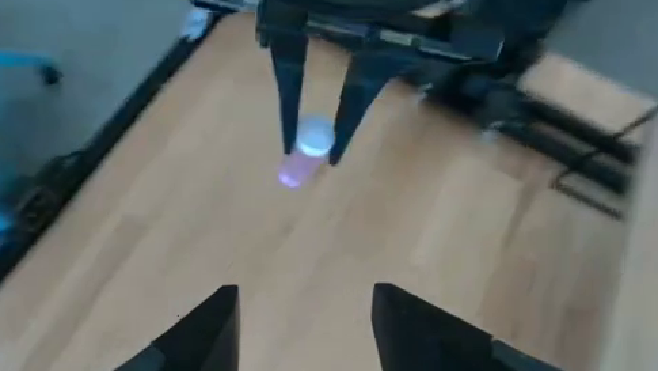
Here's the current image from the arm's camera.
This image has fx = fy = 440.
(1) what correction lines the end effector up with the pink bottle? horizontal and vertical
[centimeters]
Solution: right 2.1, up 1.5
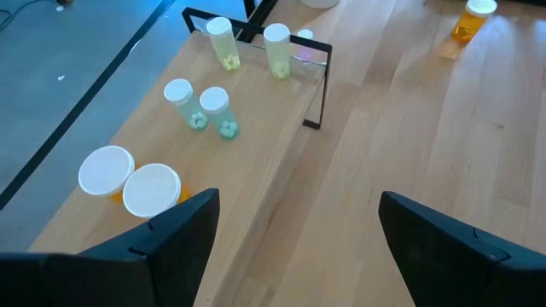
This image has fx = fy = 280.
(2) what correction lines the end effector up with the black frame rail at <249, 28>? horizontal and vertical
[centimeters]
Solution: left 4.3, up 8.7
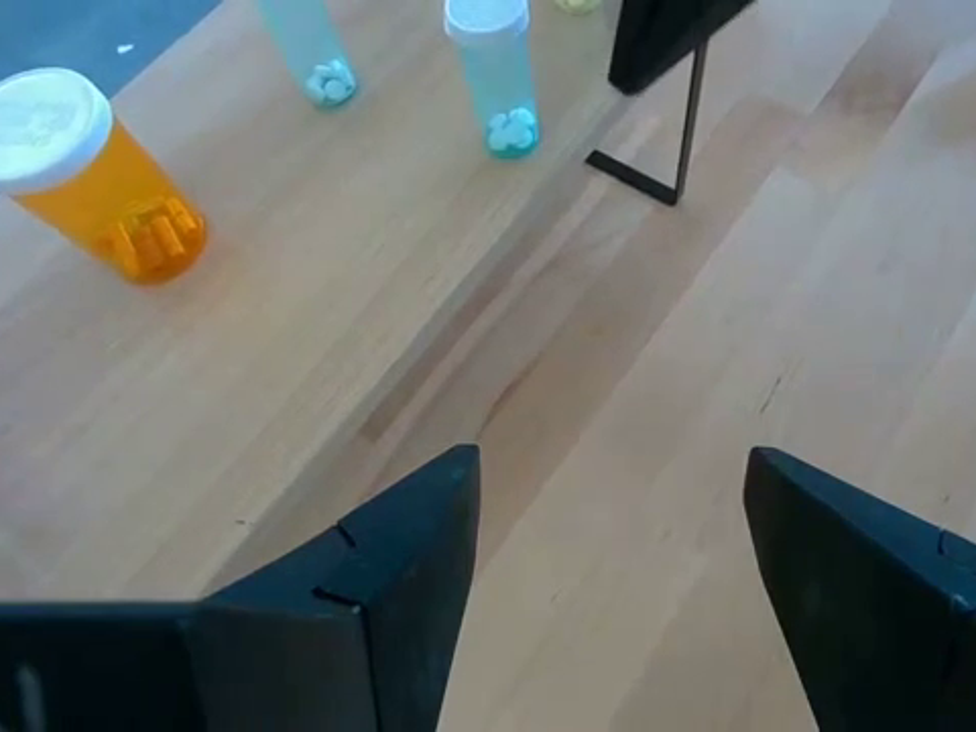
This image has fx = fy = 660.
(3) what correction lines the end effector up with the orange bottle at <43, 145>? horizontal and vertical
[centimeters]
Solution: left 16.8, up 5.2
